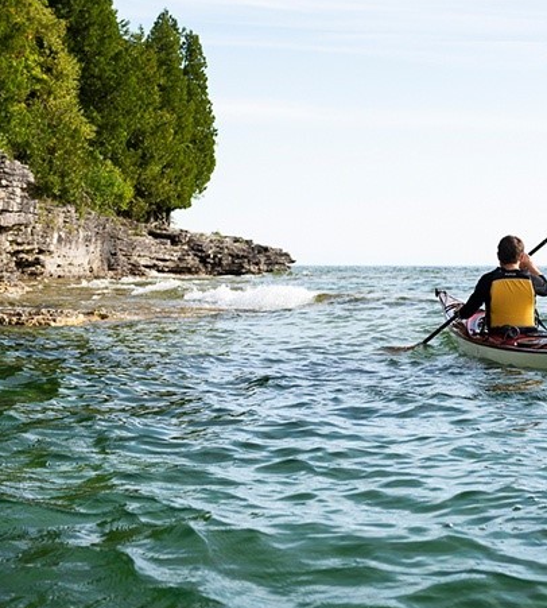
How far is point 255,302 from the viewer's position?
26833mm

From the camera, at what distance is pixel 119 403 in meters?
9.78

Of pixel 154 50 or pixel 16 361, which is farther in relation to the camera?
pixel 154 50

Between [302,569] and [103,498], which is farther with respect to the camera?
[103,498]

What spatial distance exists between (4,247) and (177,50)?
128 feet

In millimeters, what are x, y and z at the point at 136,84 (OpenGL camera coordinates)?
(-8424, 13477, -51705)

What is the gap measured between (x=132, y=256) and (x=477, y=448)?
135 feet

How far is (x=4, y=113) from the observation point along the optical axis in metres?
30.3

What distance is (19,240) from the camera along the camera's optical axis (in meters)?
30.9

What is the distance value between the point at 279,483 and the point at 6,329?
1124 cm

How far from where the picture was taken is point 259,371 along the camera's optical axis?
12.9 m

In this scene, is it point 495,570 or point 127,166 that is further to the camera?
point 127,166

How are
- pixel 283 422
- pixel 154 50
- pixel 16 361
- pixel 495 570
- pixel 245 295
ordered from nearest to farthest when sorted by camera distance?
pixel 495 570
pixel 283 422
pixel 16 361
pixel 245 295
pixel 154 50

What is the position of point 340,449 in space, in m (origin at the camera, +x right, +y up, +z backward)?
(0.62, -1.35, -7.77)

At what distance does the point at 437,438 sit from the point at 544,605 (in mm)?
3899

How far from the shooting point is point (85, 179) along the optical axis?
4065cm

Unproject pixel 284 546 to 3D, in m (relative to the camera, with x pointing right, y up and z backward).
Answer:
(0.07, -1.50, -5.15)

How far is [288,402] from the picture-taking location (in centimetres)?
1027

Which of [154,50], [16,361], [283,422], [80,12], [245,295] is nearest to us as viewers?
[283,422]

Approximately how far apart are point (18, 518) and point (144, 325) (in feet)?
44.1

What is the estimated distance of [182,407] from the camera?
973 centimetres

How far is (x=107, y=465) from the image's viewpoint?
695 cm

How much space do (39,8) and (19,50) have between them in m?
4.25
